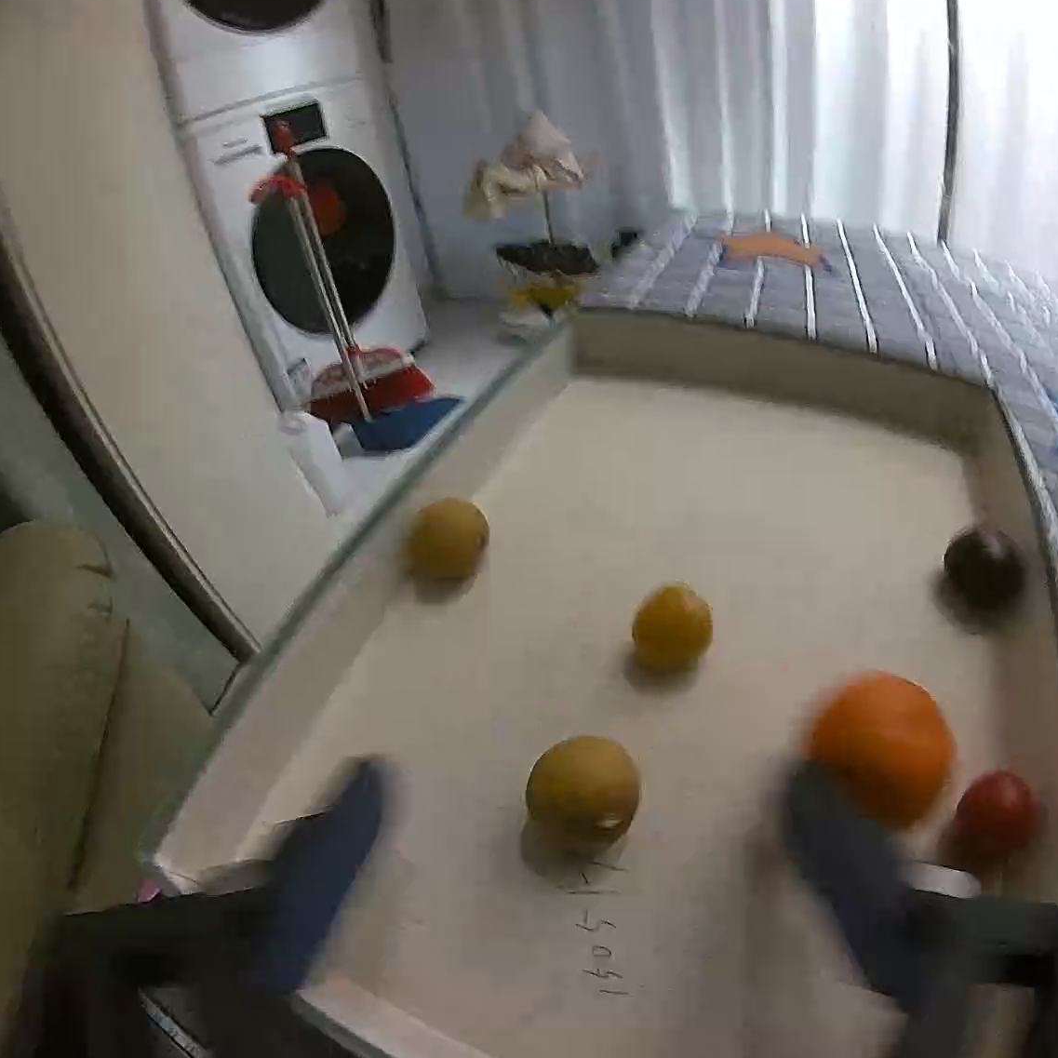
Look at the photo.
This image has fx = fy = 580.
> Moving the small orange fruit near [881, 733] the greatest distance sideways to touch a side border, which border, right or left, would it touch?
Left
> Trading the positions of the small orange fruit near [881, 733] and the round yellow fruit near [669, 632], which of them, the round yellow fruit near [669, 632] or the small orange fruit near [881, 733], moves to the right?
The round yellow fruit
